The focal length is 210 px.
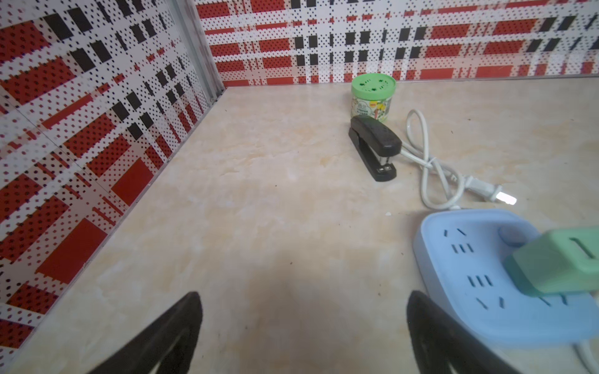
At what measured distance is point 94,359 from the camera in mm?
175

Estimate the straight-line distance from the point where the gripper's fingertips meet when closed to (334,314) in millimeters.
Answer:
104

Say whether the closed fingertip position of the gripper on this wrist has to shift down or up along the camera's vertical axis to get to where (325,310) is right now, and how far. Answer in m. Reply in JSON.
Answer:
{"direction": "down", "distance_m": 0.051}

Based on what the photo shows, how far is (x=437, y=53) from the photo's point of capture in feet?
1.487

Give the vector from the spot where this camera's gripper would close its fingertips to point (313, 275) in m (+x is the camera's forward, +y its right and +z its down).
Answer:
(0.108, 0.010, 0.030)

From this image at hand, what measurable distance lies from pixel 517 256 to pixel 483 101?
12.66 inches

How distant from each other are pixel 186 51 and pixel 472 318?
0.601m

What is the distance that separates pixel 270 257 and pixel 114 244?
0.619ft

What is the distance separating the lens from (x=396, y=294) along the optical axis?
0.608ft

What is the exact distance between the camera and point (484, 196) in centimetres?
24.1

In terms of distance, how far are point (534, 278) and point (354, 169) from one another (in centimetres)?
18.7

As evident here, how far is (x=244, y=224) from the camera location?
0.810ft

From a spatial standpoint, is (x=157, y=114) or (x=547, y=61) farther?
(x=547, y=61)

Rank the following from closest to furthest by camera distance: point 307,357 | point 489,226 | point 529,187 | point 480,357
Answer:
point 480,357 < point 307,357 < point 489,226 < point 529,187

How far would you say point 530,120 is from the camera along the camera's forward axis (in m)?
0.323

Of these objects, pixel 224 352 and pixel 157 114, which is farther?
pixel 157 114

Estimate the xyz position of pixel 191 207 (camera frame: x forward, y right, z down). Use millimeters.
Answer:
(271, -146, 27)

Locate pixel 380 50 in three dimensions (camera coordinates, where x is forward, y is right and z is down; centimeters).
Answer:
(46.2, 16.7, -27.5)

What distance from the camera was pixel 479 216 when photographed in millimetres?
194

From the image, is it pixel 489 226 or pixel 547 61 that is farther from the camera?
pixel 547 61

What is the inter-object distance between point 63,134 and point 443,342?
405 mm

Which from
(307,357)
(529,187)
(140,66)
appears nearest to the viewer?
(307,357)

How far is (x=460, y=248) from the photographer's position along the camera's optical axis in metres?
0.176

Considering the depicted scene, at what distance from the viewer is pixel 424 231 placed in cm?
19.0

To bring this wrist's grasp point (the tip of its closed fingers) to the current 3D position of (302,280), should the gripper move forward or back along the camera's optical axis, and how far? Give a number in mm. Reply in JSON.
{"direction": "forward", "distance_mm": 106}

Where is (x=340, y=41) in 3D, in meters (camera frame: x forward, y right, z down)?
(0.456, 0.079, -0.291)

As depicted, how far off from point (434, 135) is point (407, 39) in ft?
0.814
